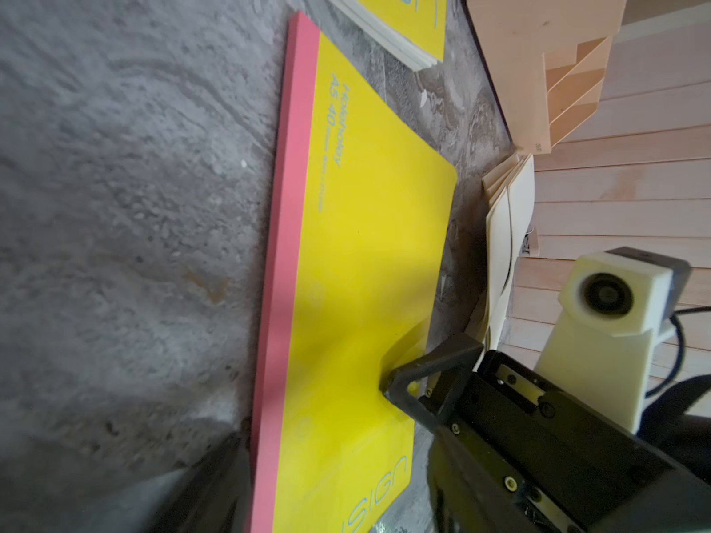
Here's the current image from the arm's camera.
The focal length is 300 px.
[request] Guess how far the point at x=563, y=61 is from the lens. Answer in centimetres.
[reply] I'd estimate 30.9 cm.
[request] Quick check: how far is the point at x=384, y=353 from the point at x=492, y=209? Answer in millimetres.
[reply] Roughly 152 mm in a straight line.
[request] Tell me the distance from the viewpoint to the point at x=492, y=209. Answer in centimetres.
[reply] It's 24.6 cm away.
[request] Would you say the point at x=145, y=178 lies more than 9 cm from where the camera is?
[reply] No.
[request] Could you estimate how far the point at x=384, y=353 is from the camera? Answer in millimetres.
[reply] It's roughly 162 mm from the lens.
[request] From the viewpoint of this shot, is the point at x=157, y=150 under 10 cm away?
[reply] Yes.
